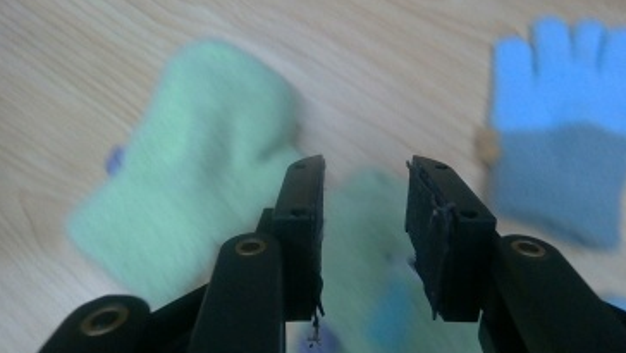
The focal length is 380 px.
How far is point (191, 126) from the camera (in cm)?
16.2
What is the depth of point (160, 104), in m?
0.169
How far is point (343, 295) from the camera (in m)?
0.156
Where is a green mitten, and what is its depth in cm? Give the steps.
Location: (186, 193)
Edge pixels: (124, 284), (263, 66)
Span in pixels = √((263 - 124)² + (284 - 66)²) = 259 px
Real span ≈ 11.3 cm
Depth = focal length × real span / span in pixels = 380 × 11.3 / 259 = 16.6 cm
